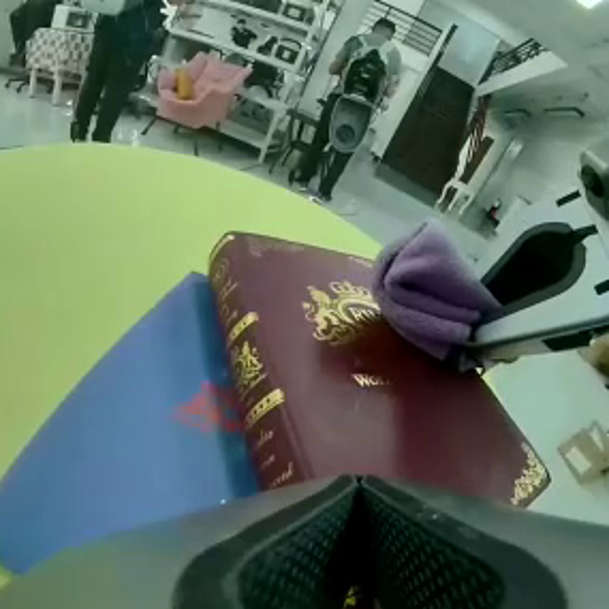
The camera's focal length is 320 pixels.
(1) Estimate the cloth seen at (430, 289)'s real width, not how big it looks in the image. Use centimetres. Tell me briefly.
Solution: The width of the cloth seen at (430, 289) is 5.8 centimetres.
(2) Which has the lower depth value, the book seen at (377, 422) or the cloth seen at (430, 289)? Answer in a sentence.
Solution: Between the book seen at (377, 422) and the cloth seen at (430, 289), the one closer to the camera is the book.
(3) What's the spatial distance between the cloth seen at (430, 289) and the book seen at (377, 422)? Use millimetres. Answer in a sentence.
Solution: The 3D distance between the cloth seen at (430, 289) and the book seen at (377, 422) comes to 84 millimetres.
